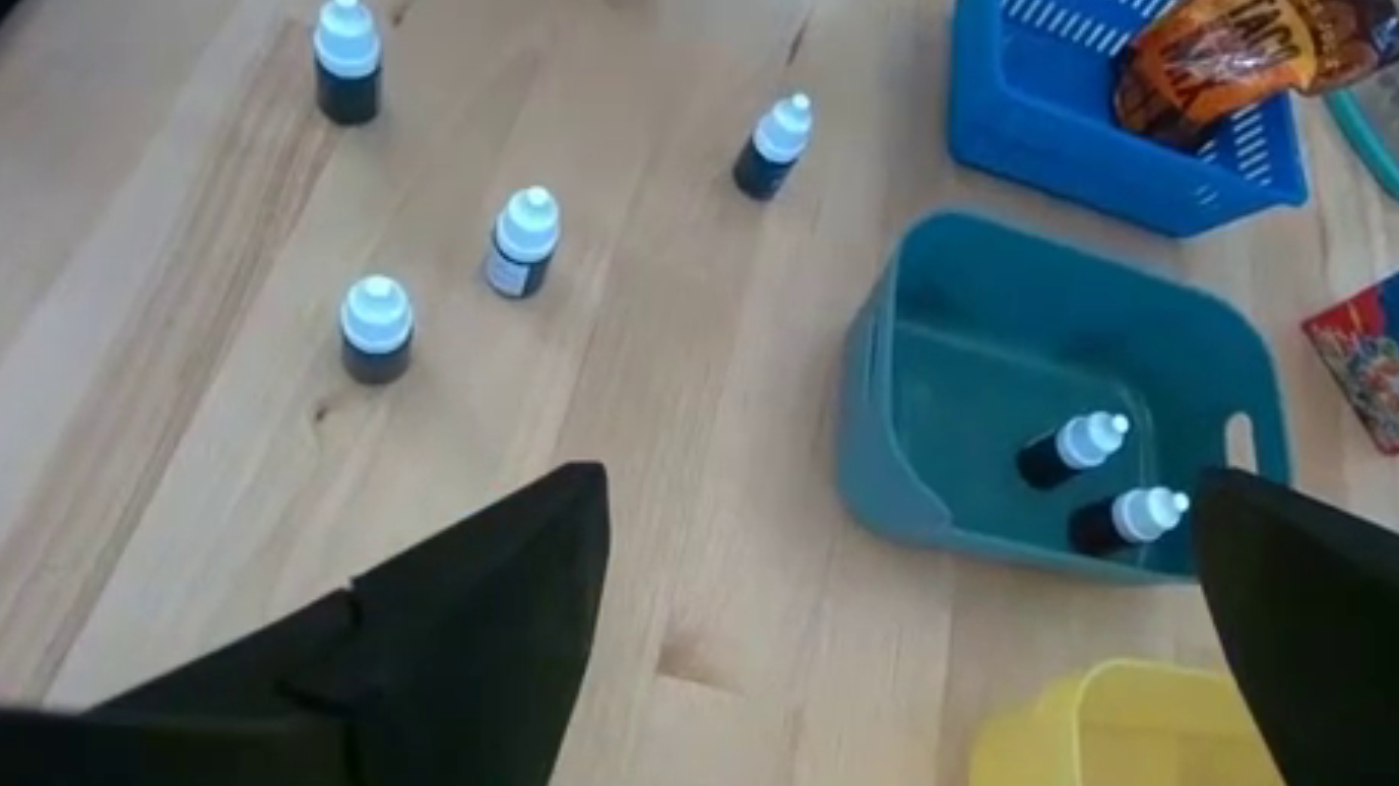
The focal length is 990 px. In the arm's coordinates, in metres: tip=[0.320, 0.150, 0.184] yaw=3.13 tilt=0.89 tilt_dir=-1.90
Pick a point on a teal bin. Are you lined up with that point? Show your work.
Teal bin: at (1016, 333)
Spot straight below the gripper: (593, 713)
Offset right in the image ≈ 0.143 m
Offset up in the image ≈ 0.143 m
Image right, in the arm's axes = (cos(yaw), sin(yaw)) = (cos(3.13), sin(3.13)) = (-1.000, 0.012)
Image up, in the arm's axes = (-sin(yaw), cos(yaw)) = (-0.012, -1.000)
Move = offset right × image right + offset up × image up = 0.143 × (-1.000, 0.012) + 0.143 × (-0.012, -1.000) = (-0.145, -0.141) m
Goal = tip + move = (0.320, 0.150) + (-0.145, -0.141) = (0.175, 0.009) m
Distance to move = √((-0.145)² + (-0.141)²) = 0.202 m
Lined up (within 0.02 m)? 0.202 ≥ 0.02, so no
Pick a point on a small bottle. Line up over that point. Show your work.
Small bottle: at (1089, 437)
Spot straight below the gripper: (593, 713)
Offset right in the image ≈ 0.150 m
Offset up in the image ≈ 0.092 m
Image right, in the arm's axes = (cos(yaw), sin(yaw)) = (cos(3.13), sin(3.13)) = (-1.000, 0.012)
Image up, in the arm's axes = (-sin(yaw), cos(yaw)) = (-0.012, -1.000)
Move = offset right × image right + offset up × image up = 0.150 × (-1.000, 0.012) + 0.092 × (-0.012, -1.000) = (-0.151, -0.090) m
Goal = tip + move = (0.320, 0.150) + (-0.151, -0.090) = (0.169, 0.060) m
Distance to move = √((-0.151)² + (-0.090)²) = 0.176 m
Lined up to begin with (within 0.02 m)? 0.176 ≥ 0.02, so no
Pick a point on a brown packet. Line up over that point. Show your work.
Brown packet: at (1287, 25)
Spot straight below the gripper: (593, 713)
Offset right in the image ≈ 0.243 m
Offset up in the image ≈ 0.272 m
Image right, in the arm's axes = (cos(yaw), sin(yaw)) = (cos(3.13), sin(3.13)) = (-1.000, 0.012)
Image up, in the arm's axes = (-sin(yaw), cos(yaw)) = (-0.012, -1.000)
Move = offset right × image right + offset up × image up = 0.243 × (-1.000, 0.012) + 0.272 × (-0.012, -1.000) = (-0.246, -0.269) m
Goal = tip + move = (0.320, 0.150) + (-0.246, -0.269) = (0.074, -0.119) m
Distance to move = √((-0.246)² + (-0.269)²) = 0.365 m
Lined up to begin with (within 0.02 m)? 0.365 ≥ 0.02, so no
